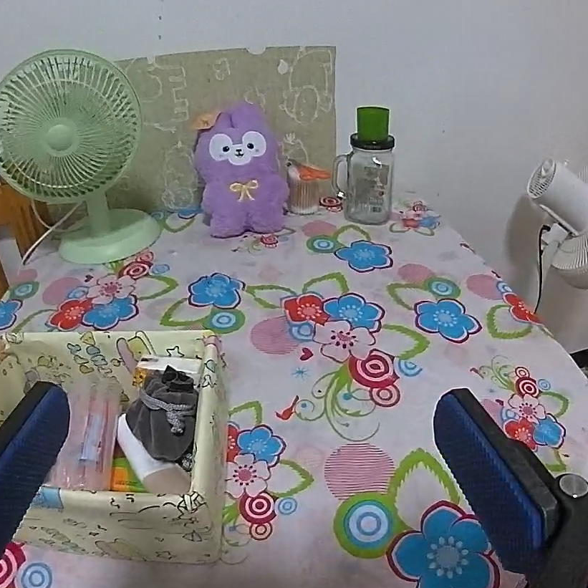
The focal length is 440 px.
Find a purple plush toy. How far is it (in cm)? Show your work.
Position in the image: (246, 184)
Opposite edges: (201, 177), (279, 163)
Span in the image = √((279 − 201)² + (177 − 163)²) = 79 px
Physical span ≈ 12.6 cm
Distance from the camera = focal length × physical span ÷ span in the image = 440 × 12.6 ÷ 79 = 70.2 cm
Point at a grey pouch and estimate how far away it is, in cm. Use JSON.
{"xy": [162, 417], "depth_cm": 27.9}
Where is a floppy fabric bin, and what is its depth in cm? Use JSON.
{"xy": [146, 527], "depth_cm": 22.2}
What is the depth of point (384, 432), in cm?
34.9
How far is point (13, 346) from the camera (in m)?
0.340
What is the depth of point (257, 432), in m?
0.363
